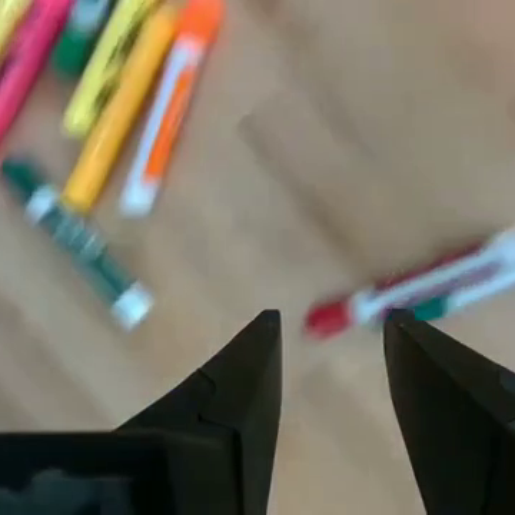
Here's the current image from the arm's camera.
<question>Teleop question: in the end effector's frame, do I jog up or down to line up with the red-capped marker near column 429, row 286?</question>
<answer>down</answer>
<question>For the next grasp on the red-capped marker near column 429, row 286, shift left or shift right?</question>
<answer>right</answer>
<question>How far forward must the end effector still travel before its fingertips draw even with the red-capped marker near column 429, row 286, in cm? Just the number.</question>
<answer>13.8</answer>
